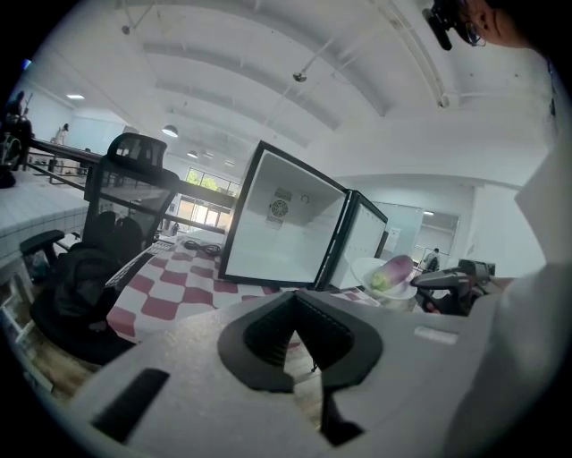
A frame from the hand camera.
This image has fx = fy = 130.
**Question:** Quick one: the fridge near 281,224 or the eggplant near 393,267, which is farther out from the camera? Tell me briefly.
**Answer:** Probably the fridge.

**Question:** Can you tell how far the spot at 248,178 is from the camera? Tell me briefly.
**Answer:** The depth is 0.395 m.

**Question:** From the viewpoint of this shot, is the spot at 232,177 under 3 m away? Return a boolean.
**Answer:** false

